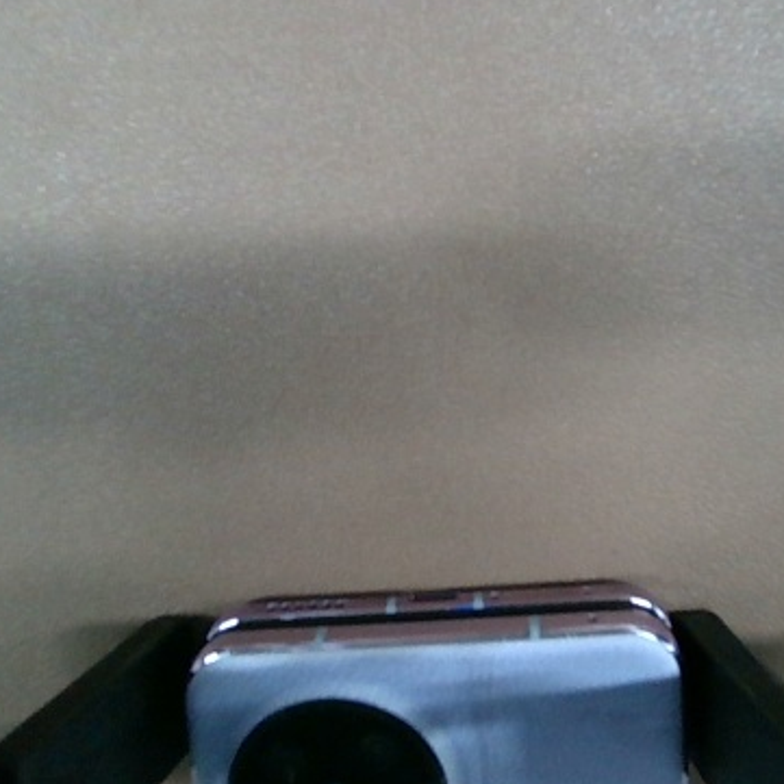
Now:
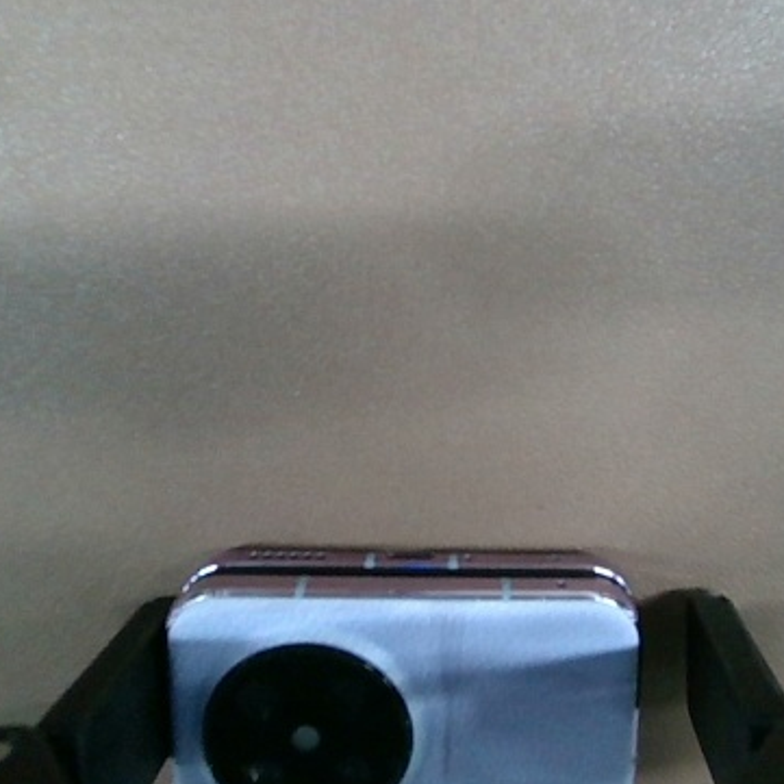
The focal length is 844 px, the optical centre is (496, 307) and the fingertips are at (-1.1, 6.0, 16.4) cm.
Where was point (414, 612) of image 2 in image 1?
[439, 658]
